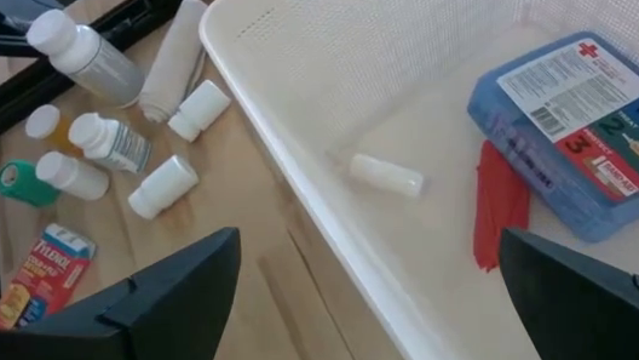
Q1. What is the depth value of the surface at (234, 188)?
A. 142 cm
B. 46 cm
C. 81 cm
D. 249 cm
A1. B. 46 cm

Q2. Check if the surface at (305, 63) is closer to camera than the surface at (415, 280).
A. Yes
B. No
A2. A. Yes

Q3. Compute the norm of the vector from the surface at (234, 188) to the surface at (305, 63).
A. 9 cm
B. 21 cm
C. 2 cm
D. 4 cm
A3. B. 21 cm

